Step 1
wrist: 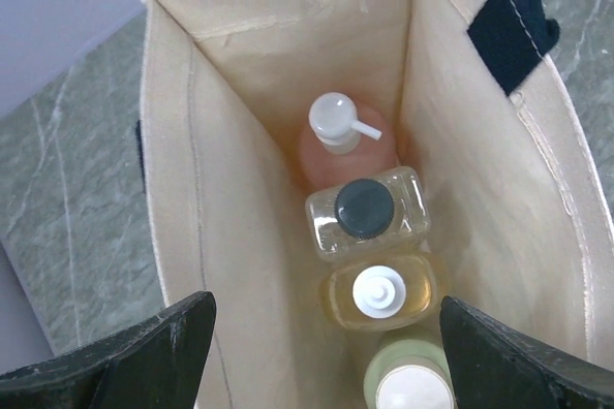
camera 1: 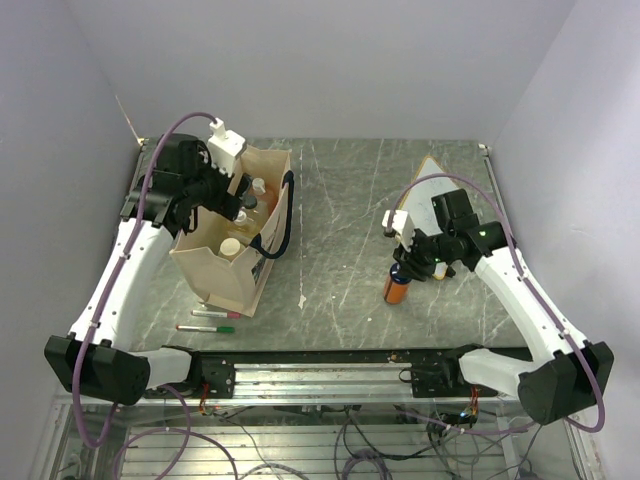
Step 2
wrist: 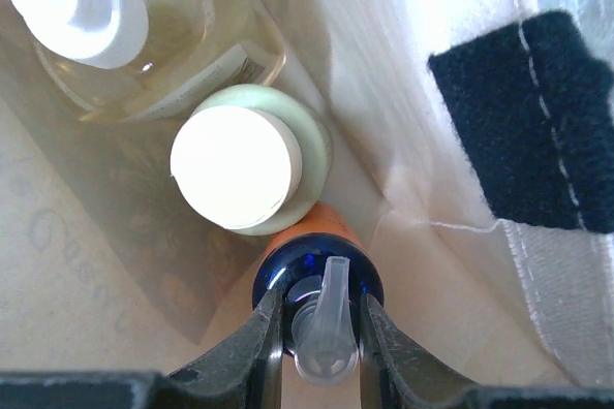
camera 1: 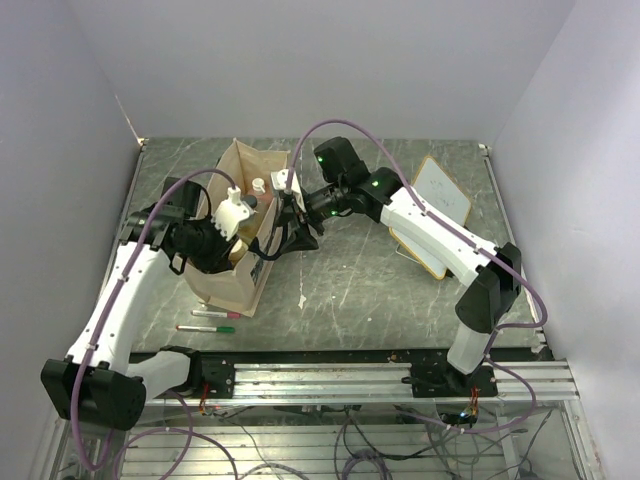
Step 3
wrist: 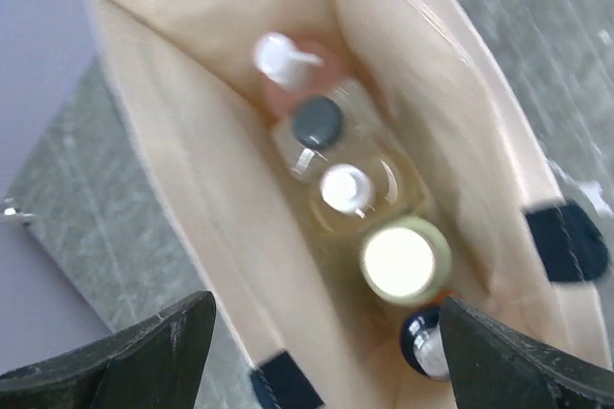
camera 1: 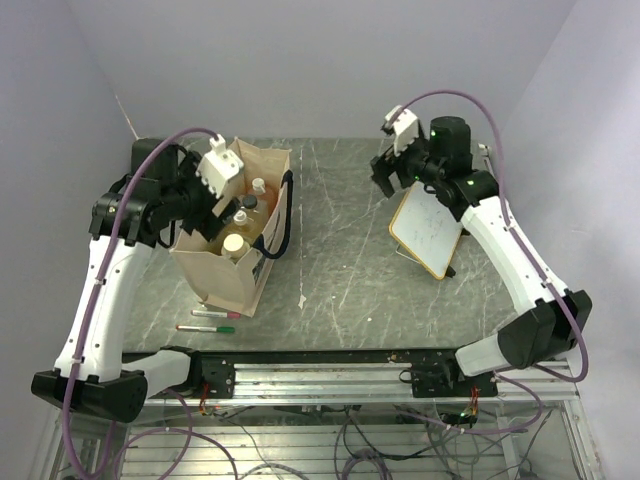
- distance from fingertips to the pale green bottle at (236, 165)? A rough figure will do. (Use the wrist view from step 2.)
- The gap is 6 cm.
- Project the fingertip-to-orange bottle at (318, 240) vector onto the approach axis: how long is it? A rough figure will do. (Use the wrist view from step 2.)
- Close to 2 cm.
